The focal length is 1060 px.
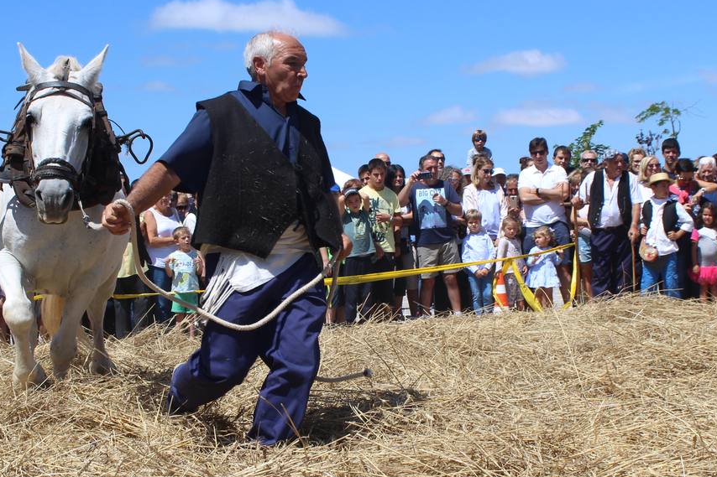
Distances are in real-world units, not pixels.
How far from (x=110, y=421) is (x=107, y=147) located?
165cm

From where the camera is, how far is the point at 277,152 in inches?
197

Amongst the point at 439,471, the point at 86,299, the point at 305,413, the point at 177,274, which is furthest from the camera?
the point at 177,274

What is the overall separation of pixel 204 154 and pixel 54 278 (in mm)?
1735

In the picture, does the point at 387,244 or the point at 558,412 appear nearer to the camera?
the point at 558,412

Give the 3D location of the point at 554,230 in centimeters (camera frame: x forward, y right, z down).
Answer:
(1165, 213, -9)

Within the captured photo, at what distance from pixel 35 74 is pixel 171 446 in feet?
8.28

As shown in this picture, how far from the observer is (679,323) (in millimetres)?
8275

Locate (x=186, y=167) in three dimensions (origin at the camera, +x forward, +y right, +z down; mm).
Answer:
(4953, -801, -333)

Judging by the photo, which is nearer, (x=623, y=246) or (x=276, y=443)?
(x=276, y=443)

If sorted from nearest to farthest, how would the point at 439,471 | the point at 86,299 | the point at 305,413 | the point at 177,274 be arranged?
the point at 439,471, the point at 305,413, the point at 86,299, the point at 177,274

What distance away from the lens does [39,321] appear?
9.43m

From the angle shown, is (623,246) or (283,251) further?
(623,246)

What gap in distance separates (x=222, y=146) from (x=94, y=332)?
2652 mm

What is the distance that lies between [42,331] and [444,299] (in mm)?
4552

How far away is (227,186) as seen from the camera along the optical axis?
4.93m

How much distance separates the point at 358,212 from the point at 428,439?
6418mm

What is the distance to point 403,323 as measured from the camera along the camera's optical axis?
9.26m

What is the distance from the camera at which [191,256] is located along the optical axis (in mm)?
10695

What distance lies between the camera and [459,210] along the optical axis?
11.9 m

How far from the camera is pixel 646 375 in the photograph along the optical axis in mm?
6435

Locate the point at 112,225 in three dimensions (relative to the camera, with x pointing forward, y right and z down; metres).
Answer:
(4.82, -1.12, -0.06)

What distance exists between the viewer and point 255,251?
4.93 m
